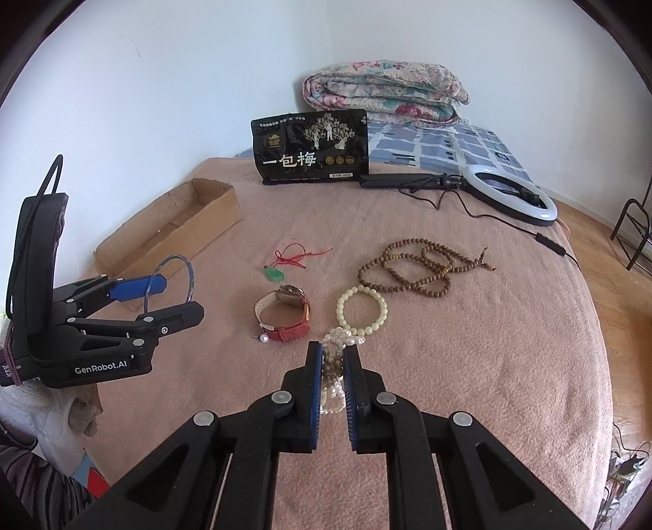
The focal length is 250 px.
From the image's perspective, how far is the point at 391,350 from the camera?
23.1 cm

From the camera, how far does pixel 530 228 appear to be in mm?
357

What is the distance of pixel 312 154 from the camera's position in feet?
1.50

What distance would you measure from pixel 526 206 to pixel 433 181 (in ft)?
0.66

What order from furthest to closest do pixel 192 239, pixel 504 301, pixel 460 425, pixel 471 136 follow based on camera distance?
pixel 471 136 → pixel 192 239 → pixel 504 301 → pixel 460 425

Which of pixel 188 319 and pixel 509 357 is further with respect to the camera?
pixel 509 357

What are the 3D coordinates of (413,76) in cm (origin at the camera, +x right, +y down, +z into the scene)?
(34.9, -84.5, 72.4)

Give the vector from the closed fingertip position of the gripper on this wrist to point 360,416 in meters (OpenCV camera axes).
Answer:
(0.009, 0.007, -0.056)

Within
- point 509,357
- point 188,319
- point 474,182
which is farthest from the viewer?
point 474,182

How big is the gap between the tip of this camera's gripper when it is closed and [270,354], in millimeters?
128

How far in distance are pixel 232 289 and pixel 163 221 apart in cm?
27.9

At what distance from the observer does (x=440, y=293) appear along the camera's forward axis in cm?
26.8

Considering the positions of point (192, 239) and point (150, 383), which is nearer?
point (150, 383)

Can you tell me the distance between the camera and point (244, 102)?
0.70 m

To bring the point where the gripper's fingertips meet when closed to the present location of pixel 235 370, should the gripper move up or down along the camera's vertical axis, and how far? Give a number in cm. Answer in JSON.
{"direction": "down", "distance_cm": 5.0}

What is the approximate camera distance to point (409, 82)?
2.454 feet

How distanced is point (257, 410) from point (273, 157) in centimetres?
50.2

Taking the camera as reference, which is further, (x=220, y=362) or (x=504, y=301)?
(x=504, y=301)

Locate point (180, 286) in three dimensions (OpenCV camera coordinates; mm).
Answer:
(-211, 5, 314)

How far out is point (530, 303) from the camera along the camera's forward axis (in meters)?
0.25

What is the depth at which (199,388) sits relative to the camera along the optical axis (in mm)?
214

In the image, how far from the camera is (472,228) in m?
0.36

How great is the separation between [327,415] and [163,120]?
758 millimetres

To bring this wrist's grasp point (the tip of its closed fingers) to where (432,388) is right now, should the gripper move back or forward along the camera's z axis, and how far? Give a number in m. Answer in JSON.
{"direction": "forward", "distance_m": 0.071}

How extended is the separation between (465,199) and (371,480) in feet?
1.60

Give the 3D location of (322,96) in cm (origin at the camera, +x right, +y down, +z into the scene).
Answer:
(-2.8, -86.2, 92.6)

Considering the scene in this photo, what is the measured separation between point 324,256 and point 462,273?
0.18 meters
